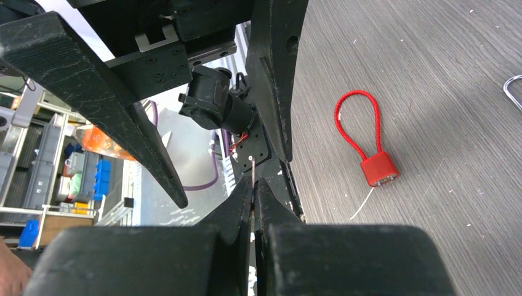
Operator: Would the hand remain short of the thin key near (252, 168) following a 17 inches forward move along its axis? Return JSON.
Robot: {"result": false}
